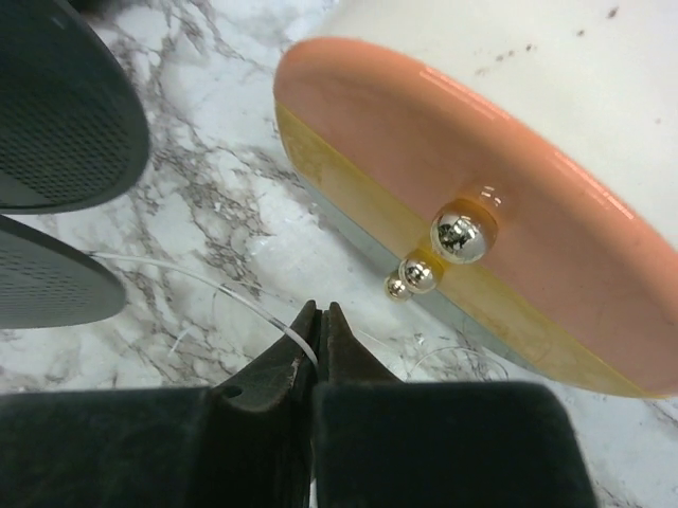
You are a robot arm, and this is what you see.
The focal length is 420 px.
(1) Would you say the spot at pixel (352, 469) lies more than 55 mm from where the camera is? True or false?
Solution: false
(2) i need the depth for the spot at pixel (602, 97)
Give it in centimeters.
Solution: Close to 10.8 cm.
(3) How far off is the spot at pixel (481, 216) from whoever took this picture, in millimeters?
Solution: Maybe 139 mm.
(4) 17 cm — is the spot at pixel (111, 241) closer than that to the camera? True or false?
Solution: false
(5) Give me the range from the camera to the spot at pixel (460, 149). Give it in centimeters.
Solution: That's 12.2 cm.
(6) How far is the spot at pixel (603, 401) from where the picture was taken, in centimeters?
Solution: I'd estimate 33.8 cm.
